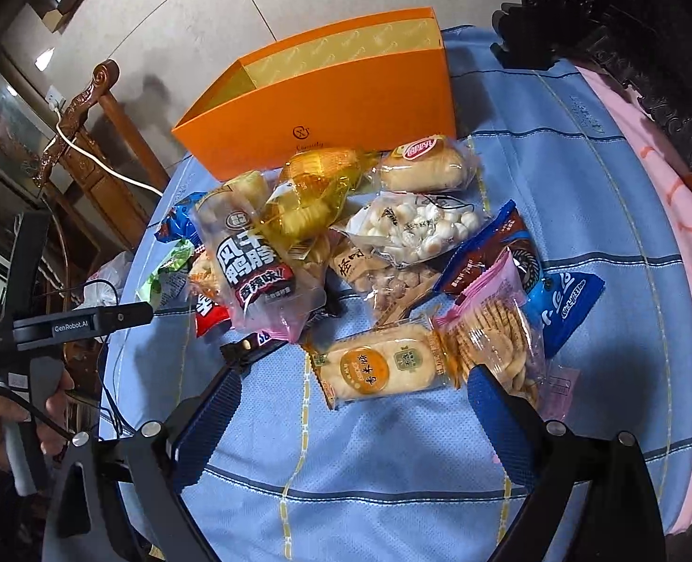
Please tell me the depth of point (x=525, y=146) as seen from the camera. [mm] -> 238 mm
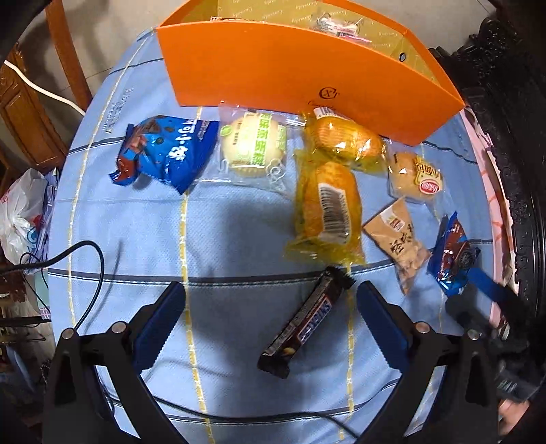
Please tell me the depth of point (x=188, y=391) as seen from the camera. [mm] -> 152 mm
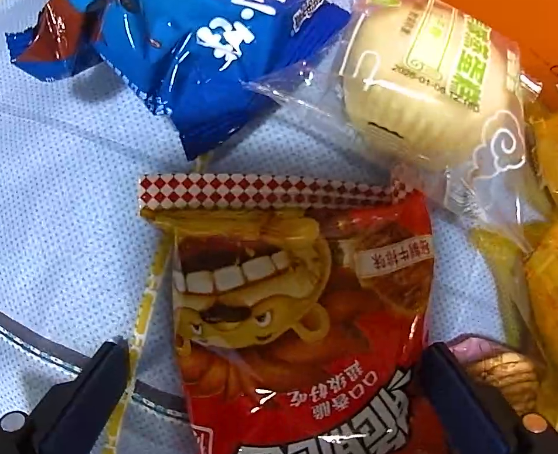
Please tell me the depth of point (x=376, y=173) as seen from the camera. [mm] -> 127 mm
